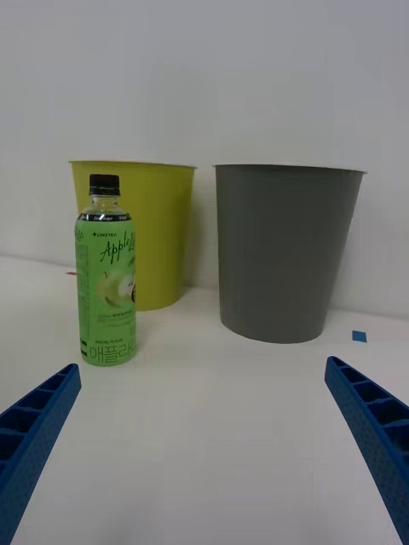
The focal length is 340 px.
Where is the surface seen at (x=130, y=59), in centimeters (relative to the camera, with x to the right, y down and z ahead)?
(-13.1, -38.6, 59.6)

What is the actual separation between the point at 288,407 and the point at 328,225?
21.9 centimetres

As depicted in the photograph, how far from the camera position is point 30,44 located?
65.6cm

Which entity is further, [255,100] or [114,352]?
[255,100]

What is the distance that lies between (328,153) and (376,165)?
75mm

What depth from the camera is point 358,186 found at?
1.390 ft

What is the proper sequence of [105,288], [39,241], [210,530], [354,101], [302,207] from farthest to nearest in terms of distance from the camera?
[39,241] → [354,101] → [302,207] → [105,288] → [210,530]

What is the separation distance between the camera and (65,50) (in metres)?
0.634

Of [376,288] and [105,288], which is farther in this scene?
[376,288]

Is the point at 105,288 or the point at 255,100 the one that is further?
the point at 255,100

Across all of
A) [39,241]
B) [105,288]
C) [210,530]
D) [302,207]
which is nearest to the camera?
[210,530]

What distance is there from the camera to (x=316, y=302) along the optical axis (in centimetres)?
44.9

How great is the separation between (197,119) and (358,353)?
0.458 meters

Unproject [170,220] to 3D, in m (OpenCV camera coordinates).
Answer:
(-0.050, -0.081, 0.516)

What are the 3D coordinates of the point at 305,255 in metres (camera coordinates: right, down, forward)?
(0.127, -0.023, 0.415)

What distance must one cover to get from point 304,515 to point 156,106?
24.46 inches

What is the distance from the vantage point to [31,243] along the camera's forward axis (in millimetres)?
799

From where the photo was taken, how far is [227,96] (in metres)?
0.559

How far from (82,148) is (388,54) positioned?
0.554 meters

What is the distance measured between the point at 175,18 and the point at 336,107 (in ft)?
1.016

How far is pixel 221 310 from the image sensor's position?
20.04 inches

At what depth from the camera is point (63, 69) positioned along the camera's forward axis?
2.116 ft

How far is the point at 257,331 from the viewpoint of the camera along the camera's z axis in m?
0.456
